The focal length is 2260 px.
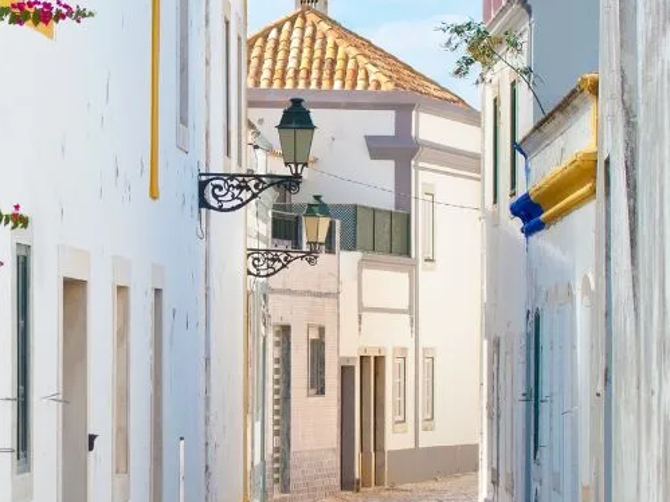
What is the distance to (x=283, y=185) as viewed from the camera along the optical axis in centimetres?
1917

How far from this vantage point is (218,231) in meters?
22.2

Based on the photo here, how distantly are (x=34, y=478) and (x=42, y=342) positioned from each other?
31.7 inches

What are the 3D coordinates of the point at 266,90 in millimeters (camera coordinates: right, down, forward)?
(-1229, -2886, 40655)

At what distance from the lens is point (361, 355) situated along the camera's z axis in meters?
39.7

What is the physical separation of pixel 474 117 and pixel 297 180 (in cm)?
2443

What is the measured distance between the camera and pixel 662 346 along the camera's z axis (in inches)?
359

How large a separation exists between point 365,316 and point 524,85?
16810 millimetres

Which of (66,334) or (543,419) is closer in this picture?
(66,334)

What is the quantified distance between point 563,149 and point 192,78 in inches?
149

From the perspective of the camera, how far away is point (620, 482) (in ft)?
37.6

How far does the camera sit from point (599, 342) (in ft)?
46.5

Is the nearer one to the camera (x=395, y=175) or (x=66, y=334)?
(x=66, y=334)

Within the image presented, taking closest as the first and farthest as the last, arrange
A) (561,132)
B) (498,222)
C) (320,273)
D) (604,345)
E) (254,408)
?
(604,345)
(561,132)
(498,222)
(254,408)
(320,273)

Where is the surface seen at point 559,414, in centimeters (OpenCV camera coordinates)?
(174, 127, 1774)

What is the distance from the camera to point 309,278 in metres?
37.1

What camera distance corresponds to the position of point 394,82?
135 ft

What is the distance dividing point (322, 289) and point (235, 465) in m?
14.4

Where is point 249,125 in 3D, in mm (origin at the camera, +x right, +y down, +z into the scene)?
(-1140, -1668, 30017)

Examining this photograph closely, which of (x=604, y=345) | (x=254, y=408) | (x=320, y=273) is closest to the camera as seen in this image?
(x=604, y=345)

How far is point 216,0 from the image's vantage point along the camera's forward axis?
71.5ft

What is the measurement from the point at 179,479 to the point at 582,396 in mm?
4431

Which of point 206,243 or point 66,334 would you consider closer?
point 66,334
